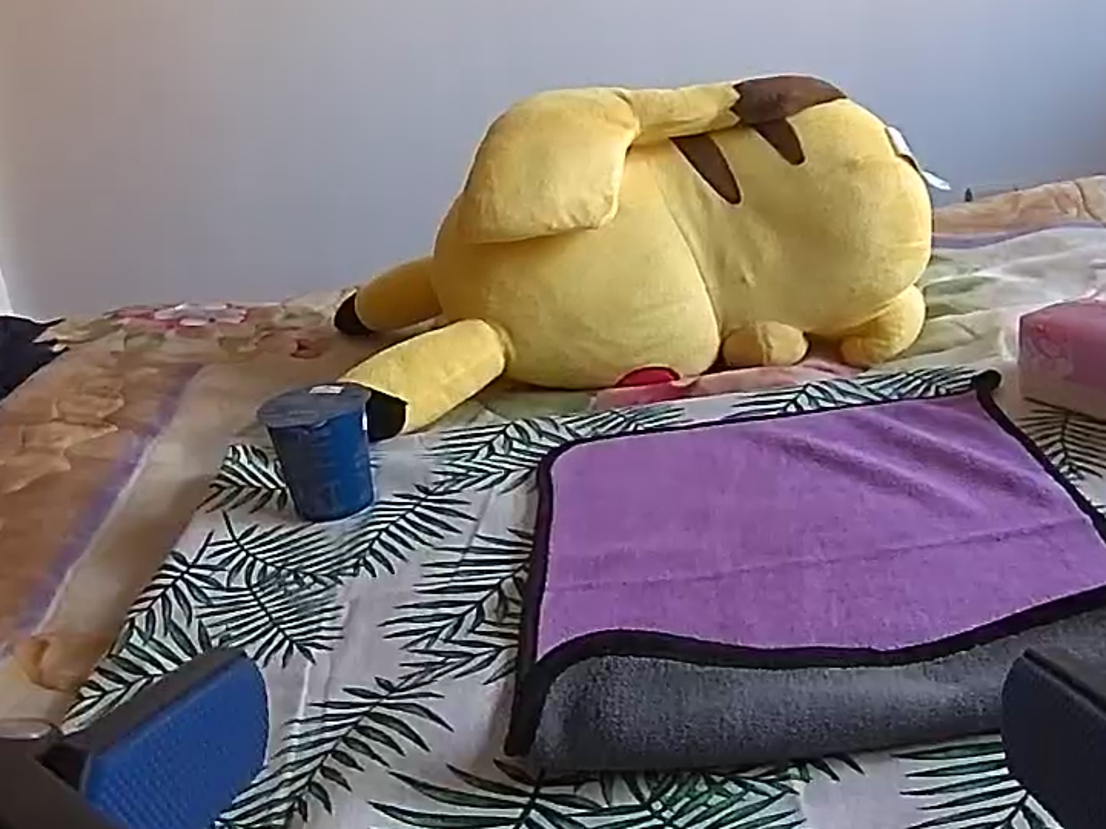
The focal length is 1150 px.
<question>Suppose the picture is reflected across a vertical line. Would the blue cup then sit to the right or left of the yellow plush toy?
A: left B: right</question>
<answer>B</answer>
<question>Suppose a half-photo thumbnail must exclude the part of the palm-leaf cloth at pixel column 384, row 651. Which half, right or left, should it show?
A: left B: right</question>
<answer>B</answer>
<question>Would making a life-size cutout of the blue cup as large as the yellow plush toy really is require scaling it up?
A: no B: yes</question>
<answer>B</answer>
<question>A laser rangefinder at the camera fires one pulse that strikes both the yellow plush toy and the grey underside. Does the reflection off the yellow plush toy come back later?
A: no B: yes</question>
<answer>B</answer>
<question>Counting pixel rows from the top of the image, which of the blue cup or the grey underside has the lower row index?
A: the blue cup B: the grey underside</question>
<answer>A</answer>
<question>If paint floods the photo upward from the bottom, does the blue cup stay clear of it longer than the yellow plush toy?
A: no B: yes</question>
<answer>A</answer>
